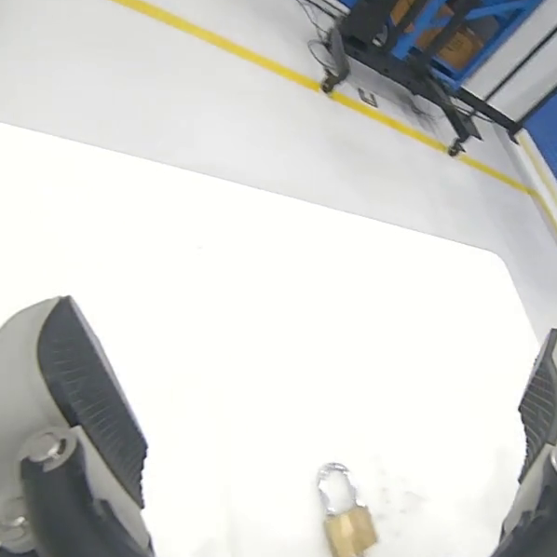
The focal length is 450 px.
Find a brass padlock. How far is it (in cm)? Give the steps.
Location: (347, 523)
Opposite edges: (324, 527), (370, 514)
Apparent span = sqrt((370 - 324)^2 + (527 - 514)^2) = 48 px
True span: about 4.2 cm
Depth = focal length * true span / apparent span = 450 * 4.2 / 48 = 39.4 cm
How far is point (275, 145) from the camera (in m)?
1.720
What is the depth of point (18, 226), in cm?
33.6
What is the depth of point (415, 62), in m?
2.481
